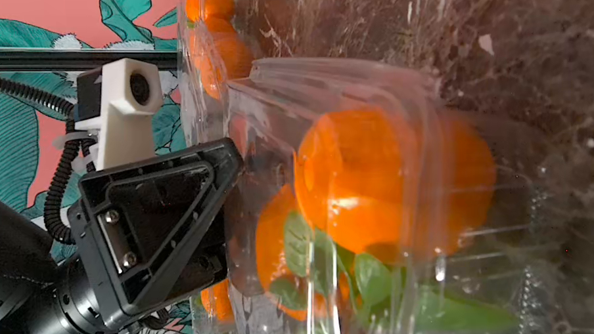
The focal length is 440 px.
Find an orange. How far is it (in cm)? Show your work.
Pixel: (208, 1)
Opposite edges: (185, 4), (234, 2)
Apparent size = sqrt((234 - 185)^2 + (4 - 2)^2) = 49 px
Actual size: about 5.9 cm
Distance from the camera = focal length * actual size / apparent size = 440 * 5.9 / 49 = 53.0 cm
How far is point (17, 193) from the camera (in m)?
0.845
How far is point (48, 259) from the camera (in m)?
0.264
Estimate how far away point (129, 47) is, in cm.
91.6
